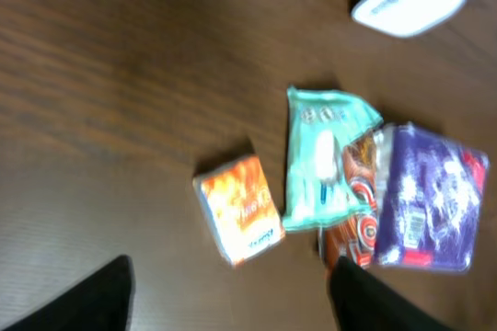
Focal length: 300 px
- Which side edge of the image is the orange Kleenex pack near [232, 188] not nearer to than the teal wipes pack near [334, 116], right or left?
= right
- If one person said the teal wipes pack near [334, 116] is left of the orange Kleenex pack near [232, 188] and another said the orange Kleenex pack near [232, 188] is left of the teal wipes pack near [334, 116], which claim would be wrong, the second claim or the first claim?
= the first claim
